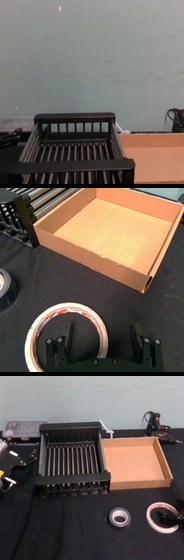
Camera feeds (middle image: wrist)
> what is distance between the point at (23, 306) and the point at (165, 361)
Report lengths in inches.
7.3
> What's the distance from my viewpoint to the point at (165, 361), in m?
0.162
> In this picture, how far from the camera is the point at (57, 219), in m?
0.281
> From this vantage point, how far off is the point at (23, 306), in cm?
20.4
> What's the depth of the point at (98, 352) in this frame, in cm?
17.0
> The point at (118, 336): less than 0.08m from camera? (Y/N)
N
